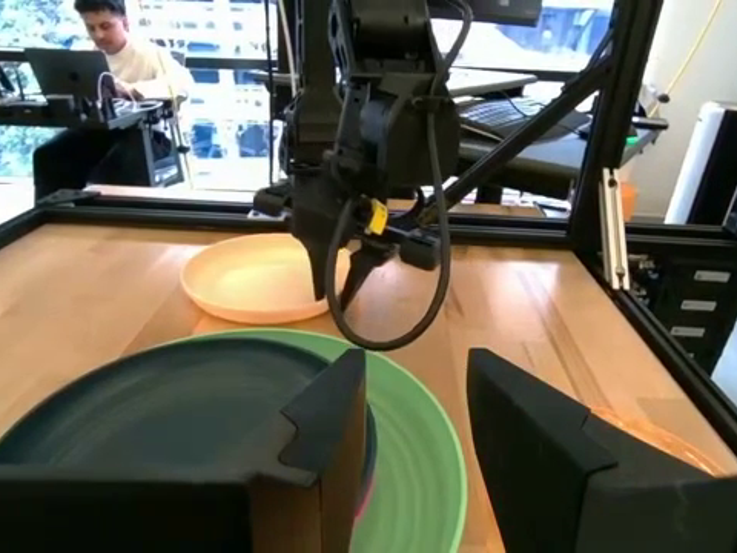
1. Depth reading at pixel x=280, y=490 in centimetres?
4 centimetres
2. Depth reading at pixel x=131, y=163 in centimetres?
218 centimetres
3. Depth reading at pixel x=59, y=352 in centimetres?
42 centimetres
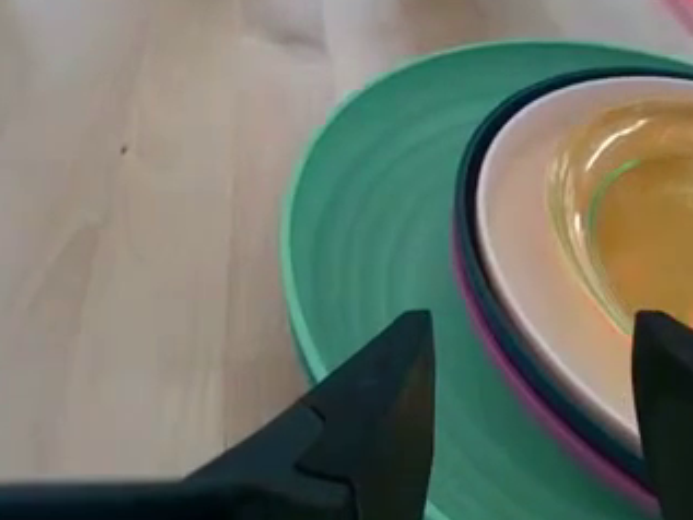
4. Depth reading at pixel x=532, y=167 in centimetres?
22 centimetres
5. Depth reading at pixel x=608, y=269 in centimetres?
22 centimetres
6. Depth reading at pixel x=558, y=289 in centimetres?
19 centimetres
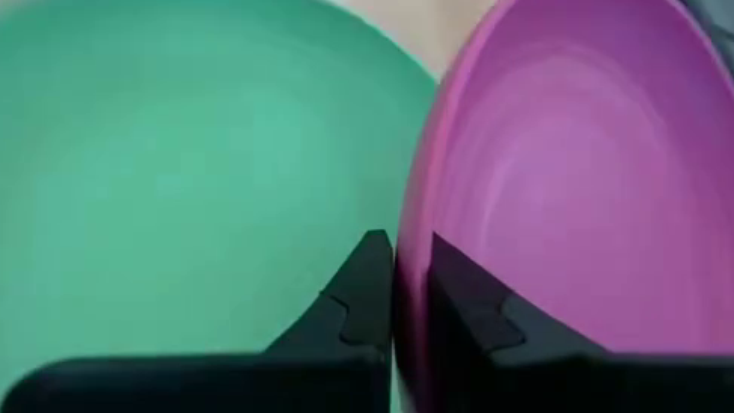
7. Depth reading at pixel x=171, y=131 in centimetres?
24 centimetres
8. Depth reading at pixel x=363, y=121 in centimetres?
27 centimetres
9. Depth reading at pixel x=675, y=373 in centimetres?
4 centimetres
